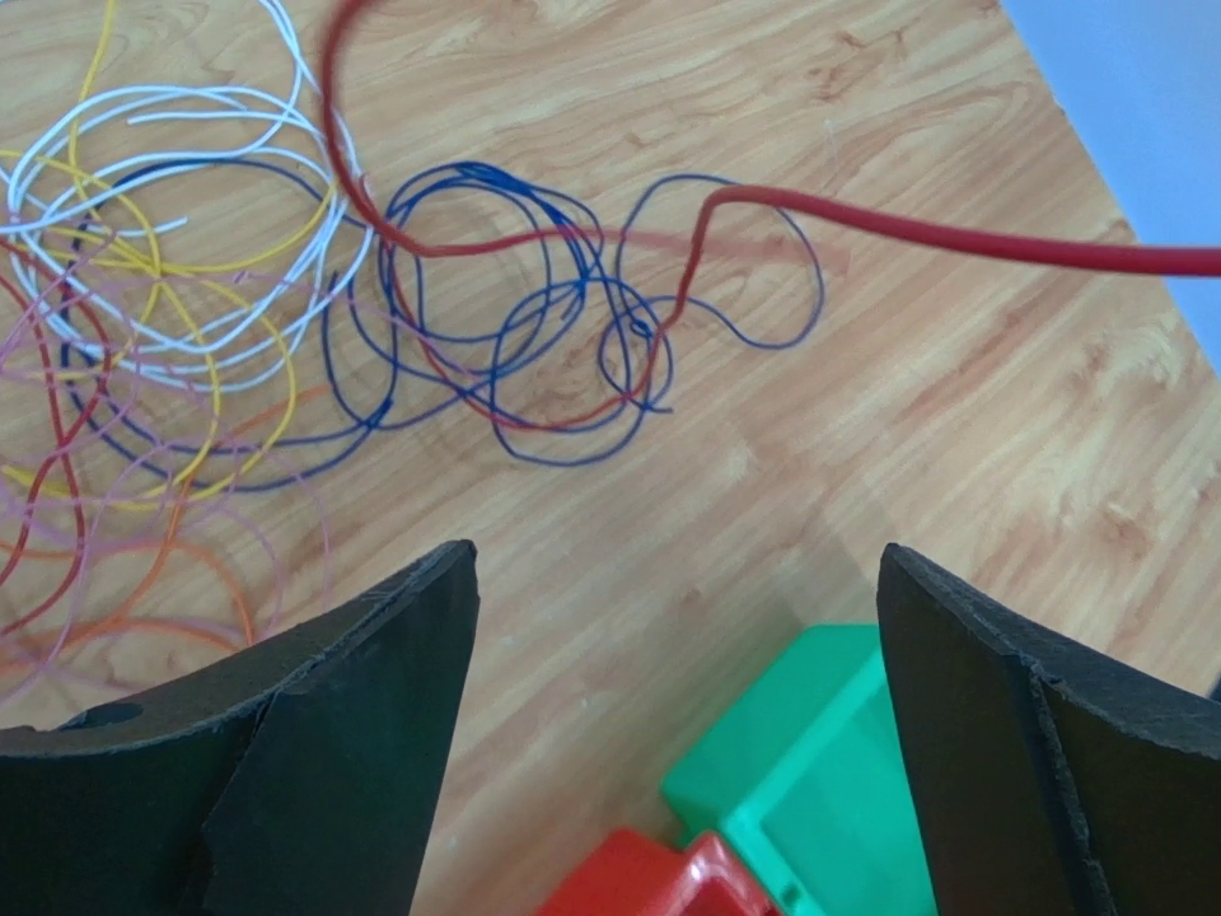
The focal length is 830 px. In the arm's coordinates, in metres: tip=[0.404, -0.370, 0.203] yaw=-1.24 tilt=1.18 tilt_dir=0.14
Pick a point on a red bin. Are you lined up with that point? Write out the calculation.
Red bin: pixel (648, 882)
Where the gripper would land if lowered straight down: (471, 629)
Error right in the picture ≈ 0.052 m
Error up in the picture ≈ -0.082 m
Picture right, in the arm's axes = (cos(yaw), sin(yaw)) = (cos(-1.24), sin(-1.24)) = (0.325, -0.946)
Picture up, in the arm's axes = (-sin(yaw), cos(yaw)) = (0.946, 0.325)
Move = error right · picture right + error up · picture up = 0.052 · (0.325, -0.946) + (-0.082) · (0.946, 0.325) = (-0.061, -0.076) m
Goal = tip + move = (0.404, -0.370) + (-0.061, -0.076) = (0.343, -0.446) m
Distance to move = √((-0.061)² + (-0.076)²) = 0.097 m
Lined up (within 0.02 m)? 0.097 ≥ 0.02, so no
